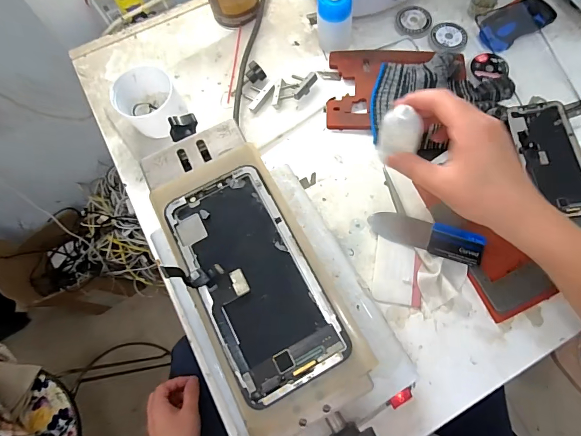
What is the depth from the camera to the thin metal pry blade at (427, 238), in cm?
37.8
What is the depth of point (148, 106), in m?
0.388
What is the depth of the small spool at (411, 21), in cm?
47.9
